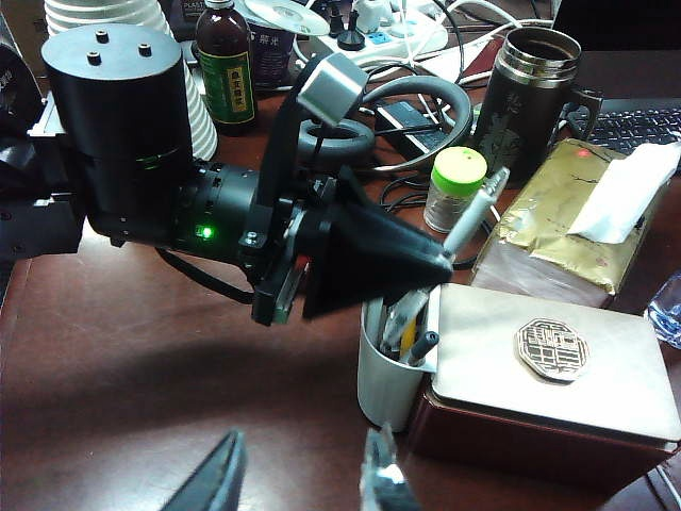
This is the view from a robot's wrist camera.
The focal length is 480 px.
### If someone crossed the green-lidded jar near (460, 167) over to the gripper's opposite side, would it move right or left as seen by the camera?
left

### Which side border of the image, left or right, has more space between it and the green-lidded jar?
left

